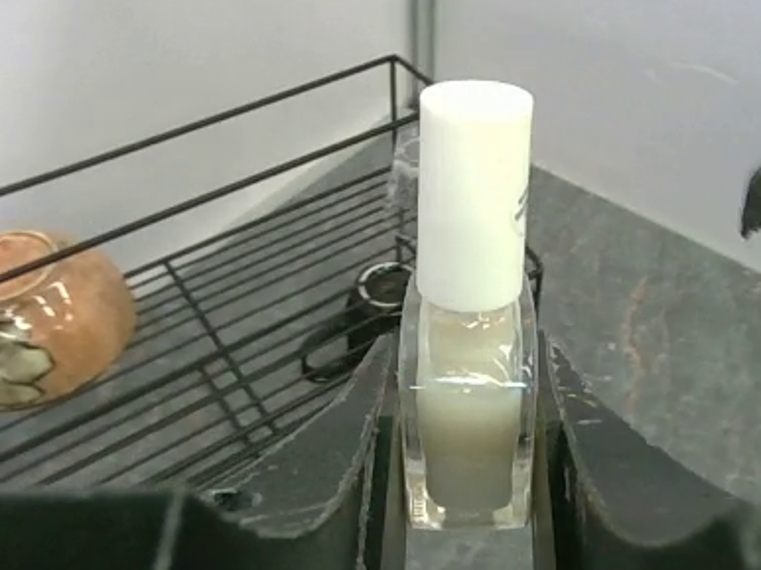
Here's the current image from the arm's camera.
From one end to the other, the white cap near <476, 121> is roughly 1.3 inches.
Along its longest axis, the bottle near <466, 328> measures 2.7 inches.
The bottle near <466, 328> has a width of 0.8 inches.
The brown jar near <32, 338> lies at a distance from the white cap near <476, 121> of about 18.0 inches.
From the image, the width of the white cap near <476, 121> is estimated at 0.6 inches.
